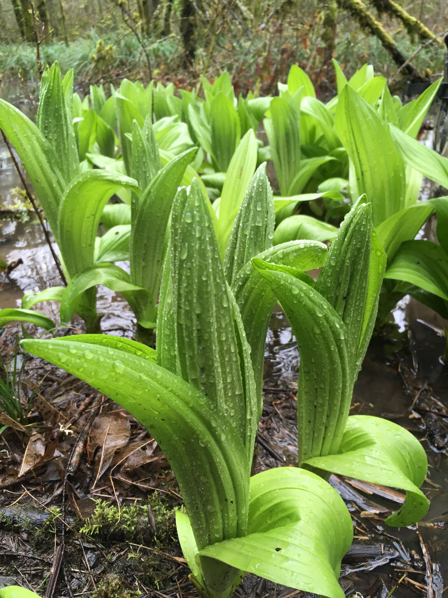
depth reading for the spot at 214,270 ... 31.5 cm
the light green leaf sheath at pixel 172,428 camera range ... 32.5 cm
depth of the pleated green leaf at pixel 203,314 ... 31.8 cm
range to the corn lily plant at pixel 339,366 ... 41.0 cm
